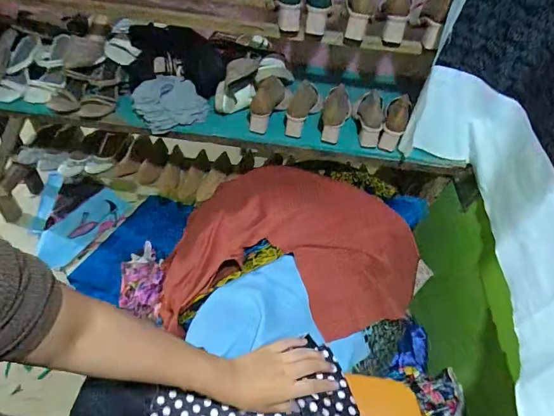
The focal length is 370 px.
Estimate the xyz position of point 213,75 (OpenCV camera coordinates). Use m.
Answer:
(-0.189, -0.392, 1.100)

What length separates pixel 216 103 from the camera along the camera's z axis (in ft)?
3.34

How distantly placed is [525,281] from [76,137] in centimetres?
157.5

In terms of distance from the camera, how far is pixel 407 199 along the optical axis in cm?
107.2

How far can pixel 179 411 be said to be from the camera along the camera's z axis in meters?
0.48

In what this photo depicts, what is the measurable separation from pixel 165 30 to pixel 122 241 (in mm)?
794

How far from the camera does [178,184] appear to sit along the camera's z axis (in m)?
1.44

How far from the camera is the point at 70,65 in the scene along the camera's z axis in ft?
3.44

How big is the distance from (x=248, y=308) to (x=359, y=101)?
0.67m

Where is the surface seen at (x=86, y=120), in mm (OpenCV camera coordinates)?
(-515, -236, 1003)

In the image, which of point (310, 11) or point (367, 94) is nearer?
point (310, 11)

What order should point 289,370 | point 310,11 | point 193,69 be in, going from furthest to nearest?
point 193,69
point 310,11
point 289,370

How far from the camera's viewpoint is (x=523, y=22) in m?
0.81

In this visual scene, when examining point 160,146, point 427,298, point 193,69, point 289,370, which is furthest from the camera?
point 160,146

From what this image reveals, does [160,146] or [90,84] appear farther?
[160,146]

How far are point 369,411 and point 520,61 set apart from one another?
81.2 centimetres

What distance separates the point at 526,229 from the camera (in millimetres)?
783

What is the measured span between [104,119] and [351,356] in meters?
0.88

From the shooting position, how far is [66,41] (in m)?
1.07

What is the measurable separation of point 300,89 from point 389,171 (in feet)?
1.61

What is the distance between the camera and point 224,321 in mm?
740

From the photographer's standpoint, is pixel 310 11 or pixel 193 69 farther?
pixel 193 69

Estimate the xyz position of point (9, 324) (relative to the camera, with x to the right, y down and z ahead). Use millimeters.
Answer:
(-193, 84, 268)
